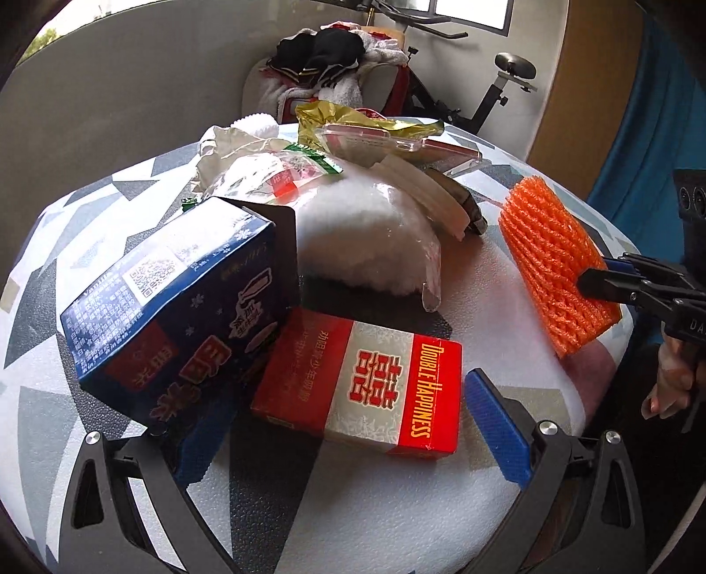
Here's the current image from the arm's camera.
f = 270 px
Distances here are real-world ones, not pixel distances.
### What's the straight distance from pixel [488, 80] over to pixel [323, 160]? Tell me briefly.
As the crow flies, pixel [488, 80] to pixel [323, 160] is 61.2in.

### How far does pixel [422, 436] lie from the point of view of this shot? Tell me briefly.
Measured from the camera, pixel [422, 436] is 3.8in away.

### Pixel [323, 160] is less than 9in from camera, true?
Yes.

### What's the depth to pixel [256, 507]? Tell me briefly.
Measured from the camera, pixel [256, 507] is 3.5in away.

